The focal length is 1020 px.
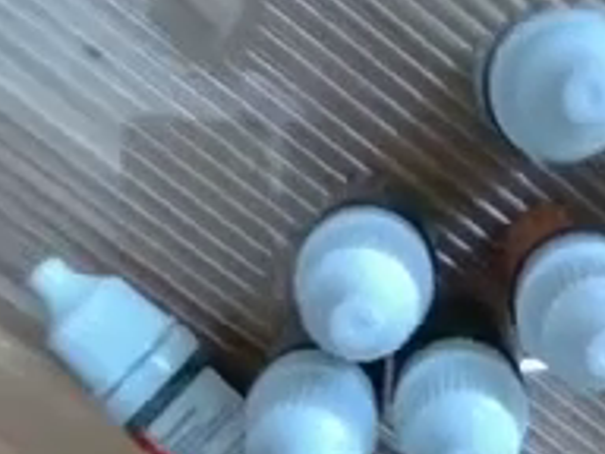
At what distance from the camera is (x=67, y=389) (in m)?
0.173

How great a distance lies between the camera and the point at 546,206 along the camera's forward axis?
159mm

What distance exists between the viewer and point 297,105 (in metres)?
0.161

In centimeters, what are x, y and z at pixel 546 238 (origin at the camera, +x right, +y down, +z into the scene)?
(3.5, 0.2, 14.3)

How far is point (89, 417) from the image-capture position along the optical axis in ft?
0.568

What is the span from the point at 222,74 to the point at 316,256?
0.149 ft

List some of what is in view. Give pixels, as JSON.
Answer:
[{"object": "clear bin", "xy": [263, 165]}]

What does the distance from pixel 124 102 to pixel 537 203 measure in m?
0.066

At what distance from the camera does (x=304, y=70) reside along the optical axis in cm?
15.9

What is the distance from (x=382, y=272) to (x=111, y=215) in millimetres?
60

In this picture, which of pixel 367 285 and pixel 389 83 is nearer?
pixel 367 285

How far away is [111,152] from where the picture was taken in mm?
165

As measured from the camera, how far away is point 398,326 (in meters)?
0.125

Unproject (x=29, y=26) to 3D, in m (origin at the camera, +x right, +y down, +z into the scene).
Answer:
(-0.041, -0.030, 0.163)

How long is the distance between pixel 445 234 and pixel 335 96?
0.090 feet

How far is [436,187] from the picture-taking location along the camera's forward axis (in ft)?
0.526
